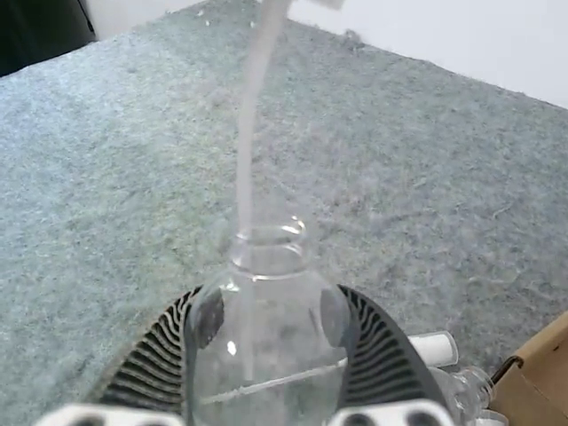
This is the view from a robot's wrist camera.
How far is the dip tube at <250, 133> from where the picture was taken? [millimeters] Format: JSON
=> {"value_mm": 356}
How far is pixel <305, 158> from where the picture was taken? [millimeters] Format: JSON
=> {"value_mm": 333}
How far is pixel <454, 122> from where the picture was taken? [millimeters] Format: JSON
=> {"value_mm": 362}
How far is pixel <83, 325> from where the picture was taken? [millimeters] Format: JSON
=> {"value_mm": 245}
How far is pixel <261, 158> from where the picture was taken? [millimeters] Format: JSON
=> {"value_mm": 336}
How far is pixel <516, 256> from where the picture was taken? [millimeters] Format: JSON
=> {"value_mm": 262}
